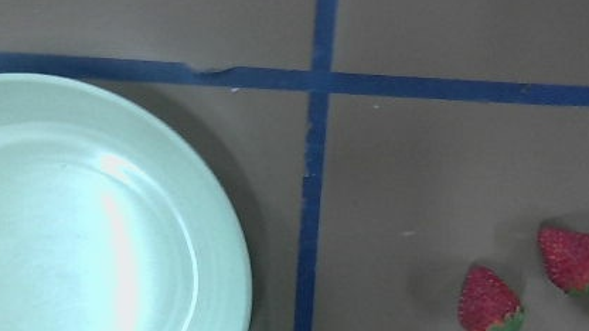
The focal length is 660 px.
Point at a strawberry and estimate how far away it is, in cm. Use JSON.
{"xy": [492, 313], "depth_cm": 32.5}
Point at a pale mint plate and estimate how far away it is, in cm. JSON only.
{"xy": [61, 255], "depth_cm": 32.2}
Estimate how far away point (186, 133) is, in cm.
31.5
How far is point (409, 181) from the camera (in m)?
0.330
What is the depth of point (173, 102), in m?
0.311
